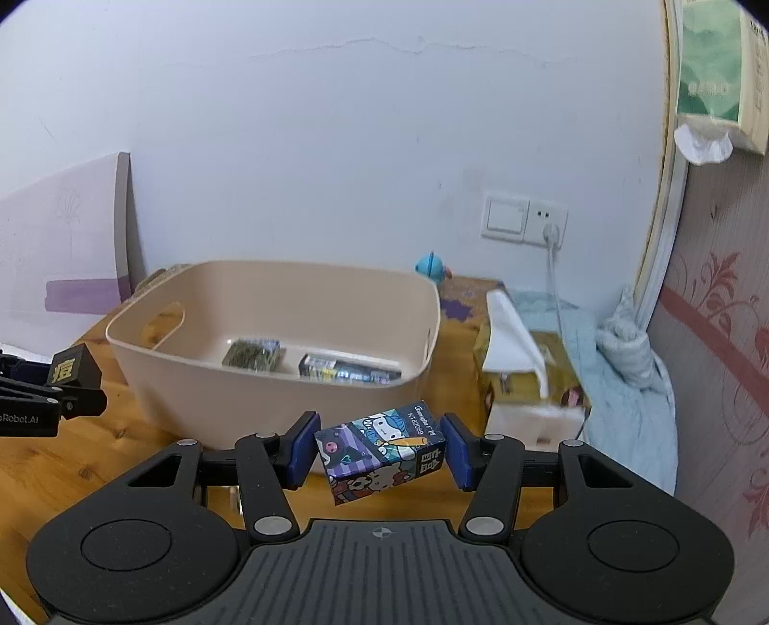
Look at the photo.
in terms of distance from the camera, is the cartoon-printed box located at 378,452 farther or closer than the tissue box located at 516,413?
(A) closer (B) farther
A
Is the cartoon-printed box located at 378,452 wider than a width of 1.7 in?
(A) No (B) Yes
A
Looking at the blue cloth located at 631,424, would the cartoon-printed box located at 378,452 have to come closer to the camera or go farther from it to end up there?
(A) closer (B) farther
B
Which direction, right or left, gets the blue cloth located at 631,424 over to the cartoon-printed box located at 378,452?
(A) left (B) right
A
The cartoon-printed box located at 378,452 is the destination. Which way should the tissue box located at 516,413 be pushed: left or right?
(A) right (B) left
B
